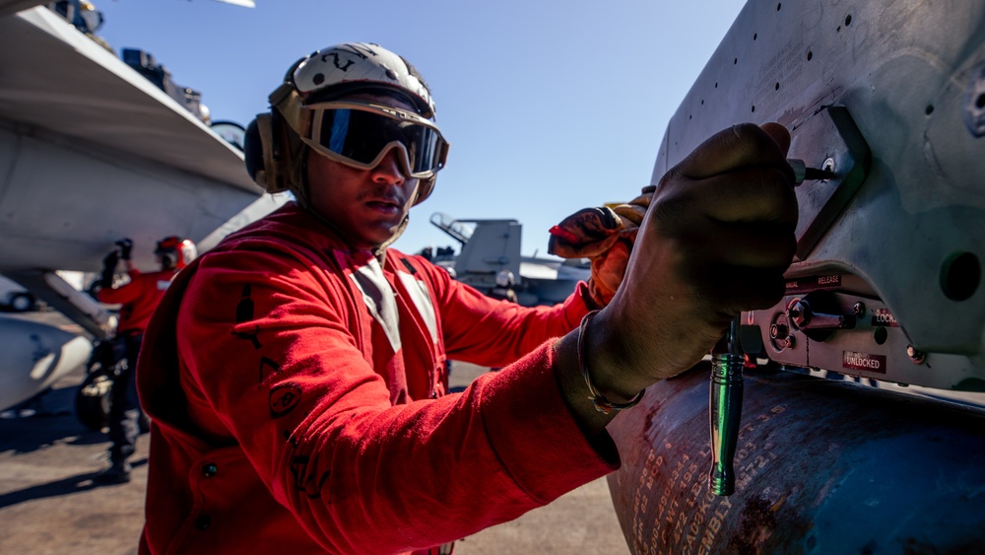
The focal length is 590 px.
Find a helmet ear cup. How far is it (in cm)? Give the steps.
Position in the image: (266, 152)
Edges: (263, 113), (270, 192)
Size in pixels = √((270 − 263)² + (192 − 113)²) = 79 px
True size ≈ 12.0 cm
Distance from the camera = focal length × true size / size in pixels = 590 × 12.0 / 79 = 89.6 cm
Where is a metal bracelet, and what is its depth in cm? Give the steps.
Position in the image: (595, 392)
Edges: (581, 318), (613, 410)
Size in pixels = √((613 − 581)² + (410 − 318)²) = 97 px
True size ≈ 6.8 cm
Distance from the camera = focal length × true size / size in pixels = 590 × 6.8 / 97 = 41.4 cm
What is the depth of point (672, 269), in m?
0.378
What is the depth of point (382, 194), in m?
0.834
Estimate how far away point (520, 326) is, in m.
1.016
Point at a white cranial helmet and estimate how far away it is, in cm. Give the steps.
Position in the image: (360, 75)
Edges: (295, 68), (426, 85)
Size in pixels = √((426 − 295)² + (85 − 68)²) = 132 px
True size ≈ 18.9 cm
Distance from the camera = focal length × true size / size in pixels = 590 × 18.9 / 132 = 84.5 cm
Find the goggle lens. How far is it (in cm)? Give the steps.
Position in the image: (377, 137)
Edges: (312, 124), (446, 150)
Size in pixels = √((446 − 312)² + (150 − 124)²) = 136 px
True size ≈ 18.9 cm
Distance from the camera = focal length × true size / size in pixels = 590 × 18.9 / 136 = 82.0 cm
